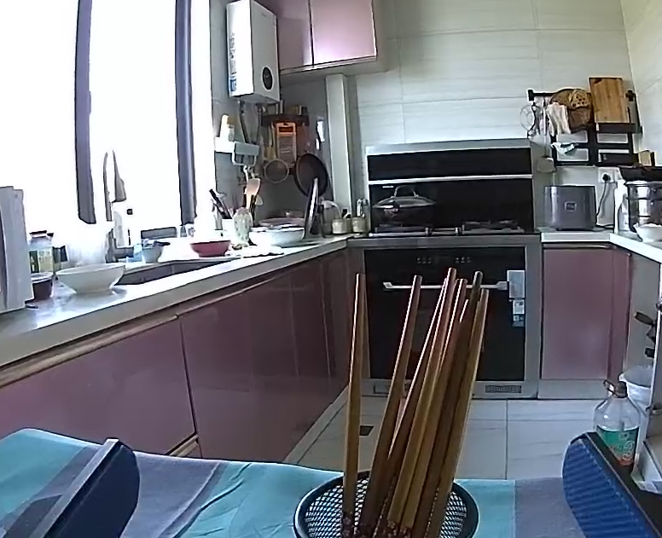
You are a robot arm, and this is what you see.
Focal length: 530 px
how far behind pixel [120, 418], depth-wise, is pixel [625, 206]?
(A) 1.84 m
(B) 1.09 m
(B) 1.09 m
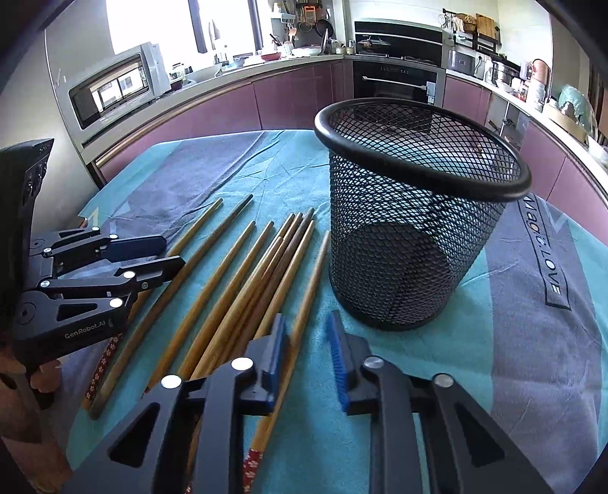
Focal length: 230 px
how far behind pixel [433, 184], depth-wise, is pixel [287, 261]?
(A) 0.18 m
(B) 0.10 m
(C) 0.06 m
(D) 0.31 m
(B) 0.10 m
